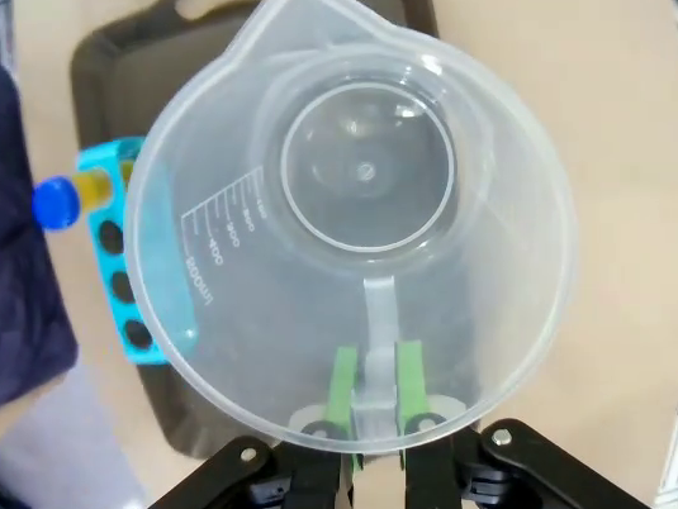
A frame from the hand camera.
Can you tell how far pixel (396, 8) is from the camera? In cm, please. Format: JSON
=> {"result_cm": 30}
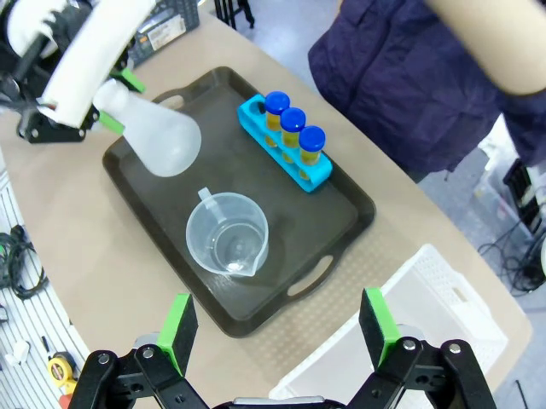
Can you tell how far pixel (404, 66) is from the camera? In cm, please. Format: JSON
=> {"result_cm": 41}
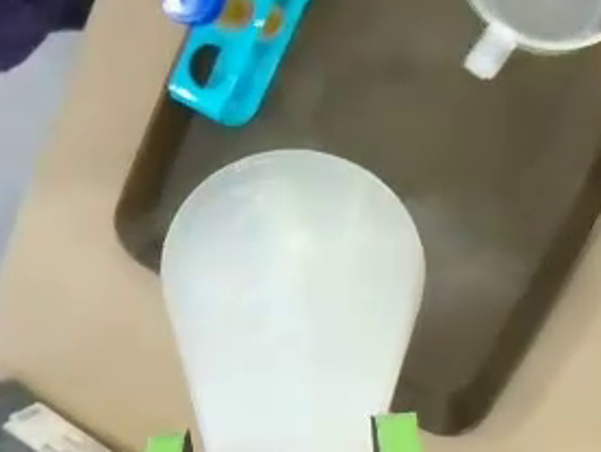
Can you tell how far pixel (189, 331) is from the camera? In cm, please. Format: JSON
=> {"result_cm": 20}
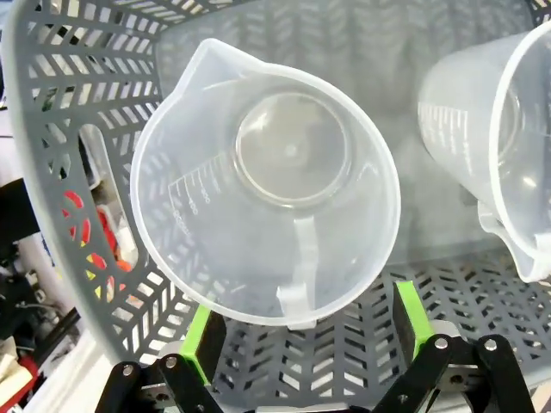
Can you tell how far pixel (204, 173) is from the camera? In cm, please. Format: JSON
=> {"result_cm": 17}
